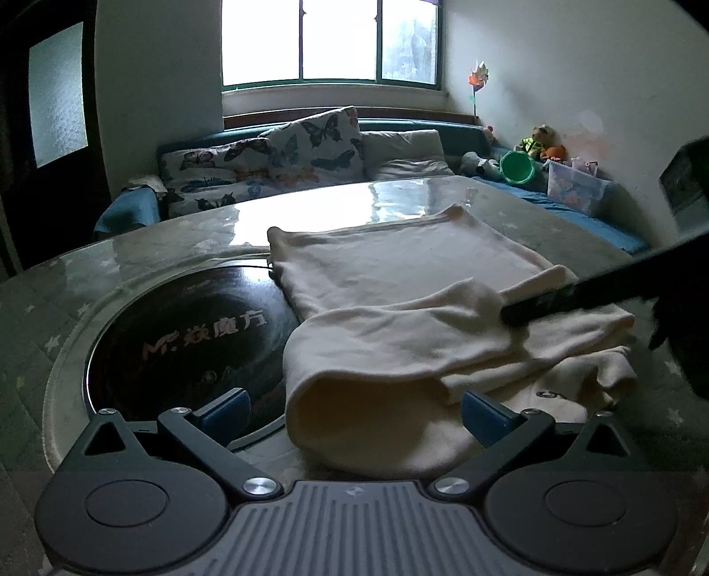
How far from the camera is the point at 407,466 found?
0.148m

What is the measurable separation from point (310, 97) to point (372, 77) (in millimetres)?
674

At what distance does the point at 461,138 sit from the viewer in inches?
84.81

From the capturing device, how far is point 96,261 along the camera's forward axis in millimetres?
375

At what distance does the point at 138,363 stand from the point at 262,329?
112 mm

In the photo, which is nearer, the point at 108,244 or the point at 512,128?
the point at 108,244

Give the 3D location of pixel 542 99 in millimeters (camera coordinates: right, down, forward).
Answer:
(1357, -1565, 1770)

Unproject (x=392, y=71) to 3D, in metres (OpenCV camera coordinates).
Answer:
(0.326, -2.240, 2.454)

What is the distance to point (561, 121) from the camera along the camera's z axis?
1710mm

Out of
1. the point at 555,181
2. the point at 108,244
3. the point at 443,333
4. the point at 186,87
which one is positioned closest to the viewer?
the point at 443,333

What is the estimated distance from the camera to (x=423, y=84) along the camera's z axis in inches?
102.81

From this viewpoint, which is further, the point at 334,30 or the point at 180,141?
the point at 334,30

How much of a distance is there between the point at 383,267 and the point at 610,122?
2.216 m

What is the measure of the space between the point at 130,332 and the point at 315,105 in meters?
2.638

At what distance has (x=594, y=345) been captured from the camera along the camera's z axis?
8.72 inches

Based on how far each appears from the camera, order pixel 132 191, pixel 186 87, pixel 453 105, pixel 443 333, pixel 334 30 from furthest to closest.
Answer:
pixel 453 105
pixel 334 30
pixel 186 87
pixel 132 191
pixel 443 333

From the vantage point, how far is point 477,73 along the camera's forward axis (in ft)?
6.402

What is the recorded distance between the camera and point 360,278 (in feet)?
1.025

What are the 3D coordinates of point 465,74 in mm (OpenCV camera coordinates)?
(990, -2185, 2333)

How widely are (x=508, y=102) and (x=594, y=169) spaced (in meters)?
1.053

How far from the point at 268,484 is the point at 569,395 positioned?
198mm

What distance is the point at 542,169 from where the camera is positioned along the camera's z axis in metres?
1.800

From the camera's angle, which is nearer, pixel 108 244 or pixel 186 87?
pixel 108 244
